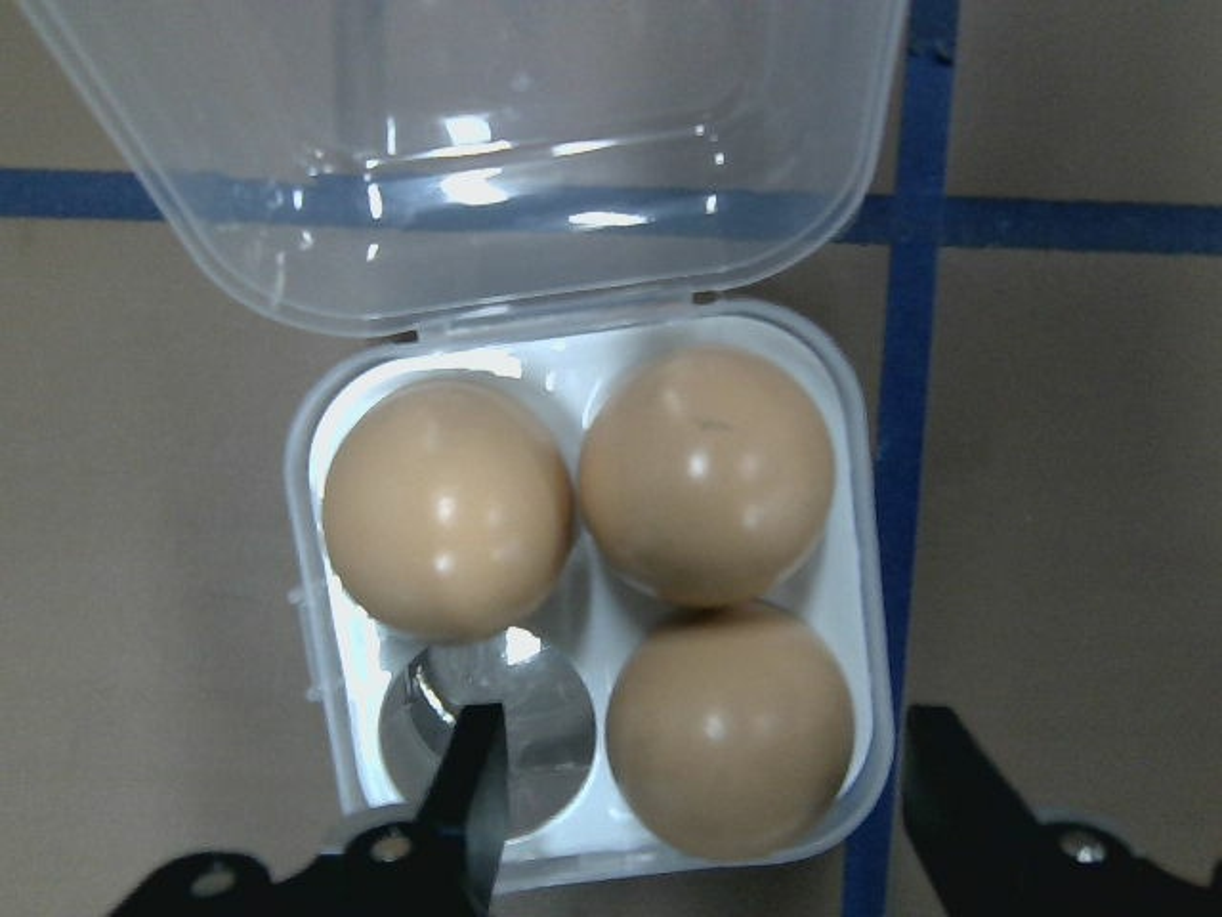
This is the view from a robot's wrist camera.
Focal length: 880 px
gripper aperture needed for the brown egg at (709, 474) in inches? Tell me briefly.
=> About 1.6 inches across.
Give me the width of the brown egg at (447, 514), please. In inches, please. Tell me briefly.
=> 1.5 inches
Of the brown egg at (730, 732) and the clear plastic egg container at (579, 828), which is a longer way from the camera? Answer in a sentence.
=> The clear plastic egg container is the more distant one.
